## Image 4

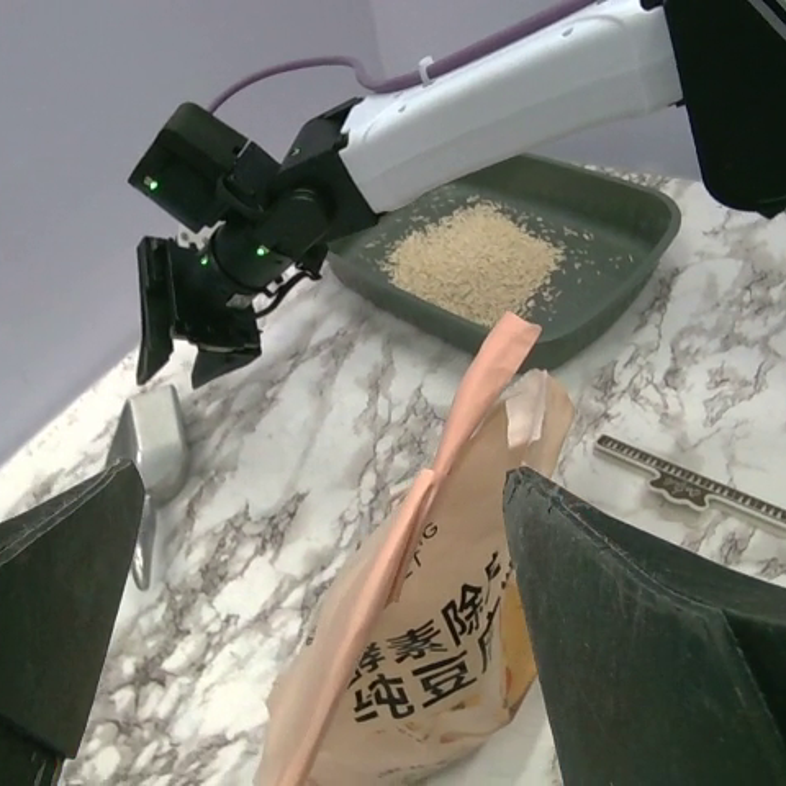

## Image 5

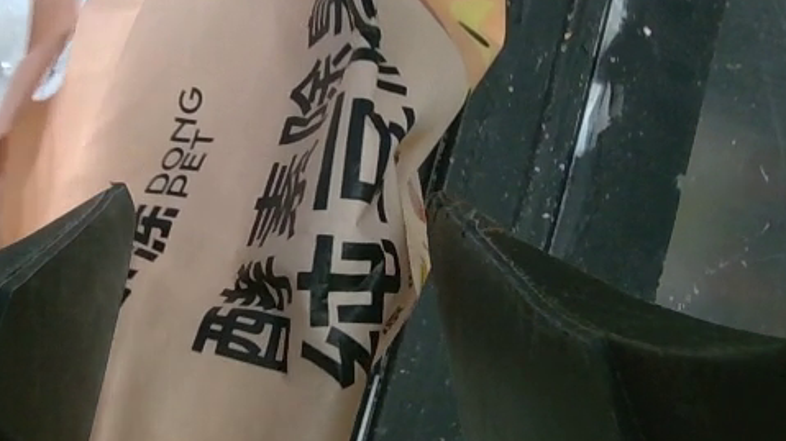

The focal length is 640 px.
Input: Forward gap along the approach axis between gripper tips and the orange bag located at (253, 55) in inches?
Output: 1.7 in.
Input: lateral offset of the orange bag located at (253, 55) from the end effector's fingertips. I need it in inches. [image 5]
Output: Left by 0.3 in.
